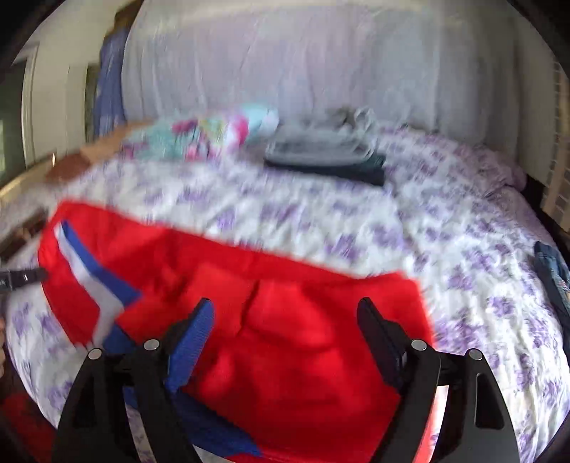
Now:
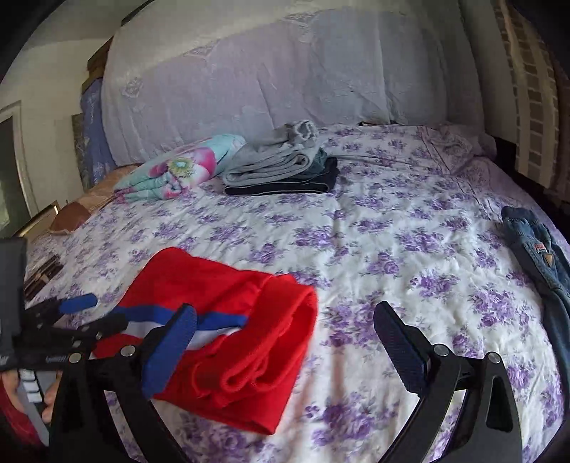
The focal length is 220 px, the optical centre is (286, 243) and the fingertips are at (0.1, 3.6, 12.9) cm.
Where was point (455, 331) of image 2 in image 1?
[520, 350]
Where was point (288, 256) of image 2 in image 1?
[372, 255]
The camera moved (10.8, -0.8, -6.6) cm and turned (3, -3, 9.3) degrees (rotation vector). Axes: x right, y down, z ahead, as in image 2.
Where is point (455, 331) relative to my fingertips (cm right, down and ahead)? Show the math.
Same point in image 1: (520, 350)
Lens distortion: too large to triangulate
Depth by eye ~ 15.0 cm
Right of the camera ~ 16.1 cm
Down from the camera ~ 8.5 cm
Offset = (right, down, depth) - fingertips = (16.1, 8.5, 15.0) - (0.1, 3.6, 12.9) = (16.0, 4.9, 2.1) cm
Is that point where the fingertips would close? no
